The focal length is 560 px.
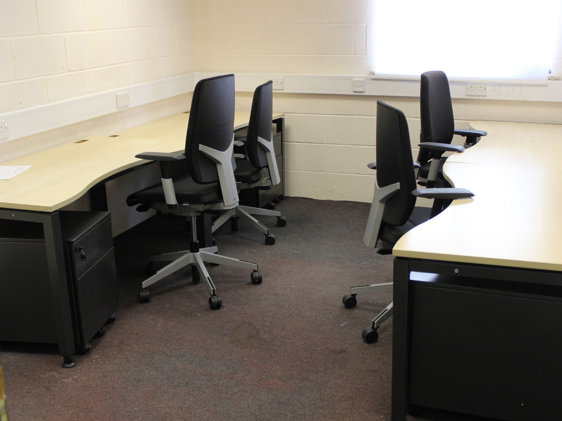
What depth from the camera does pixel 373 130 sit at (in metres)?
4.48

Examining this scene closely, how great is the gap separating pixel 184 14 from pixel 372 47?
5.14 ft

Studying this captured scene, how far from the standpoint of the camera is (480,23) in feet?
13.1

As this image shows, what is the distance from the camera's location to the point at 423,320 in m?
1.91

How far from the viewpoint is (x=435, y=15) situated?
409cm

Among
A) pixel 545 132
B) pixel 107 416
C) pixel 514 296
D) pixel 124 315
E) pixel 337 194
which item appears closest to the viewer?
pixel 514 296

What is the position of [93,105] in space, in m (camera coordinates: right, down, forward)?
(-1.19, -0.67, 3.57)

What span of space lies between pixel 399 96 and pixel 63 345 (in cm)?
302

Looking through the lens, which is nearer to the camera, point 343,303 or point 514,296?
point 514,296

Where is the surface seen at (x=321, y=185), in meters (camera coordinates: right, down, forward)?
(0.35, -0.21, 4.77)

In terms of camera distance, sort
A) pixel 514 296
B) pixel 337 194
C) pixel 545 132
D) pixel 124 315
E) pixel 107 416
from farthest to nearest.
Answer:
pixel 337 194, pixel 545 132, pixel 124 315, pixel 107 416, pixel 514 296

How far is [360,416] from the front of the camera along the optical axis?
6.83 feet

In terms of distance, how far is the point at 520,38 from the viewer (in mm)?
3924

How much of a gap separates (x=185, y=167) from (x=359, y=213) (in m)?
1.47

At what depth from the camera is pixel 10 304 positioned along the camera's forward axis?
2442 mm

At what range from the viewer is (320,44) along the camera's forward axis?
4.46 meters

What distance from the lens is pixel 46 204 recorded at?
2246mm

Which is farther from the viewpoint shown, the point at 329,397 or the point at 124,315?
the point at 124,315

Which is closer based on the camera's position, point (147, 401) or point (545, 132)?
point (147, 401)

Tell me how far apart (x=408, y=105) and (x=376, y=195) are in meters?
2.05

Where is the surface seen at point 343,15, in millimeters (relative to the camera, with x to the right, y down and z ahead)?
(482, -1514, 4351)

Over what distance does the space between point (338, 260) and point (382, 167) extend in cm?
119

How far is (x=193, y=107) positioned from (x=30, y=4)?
3.70 feet
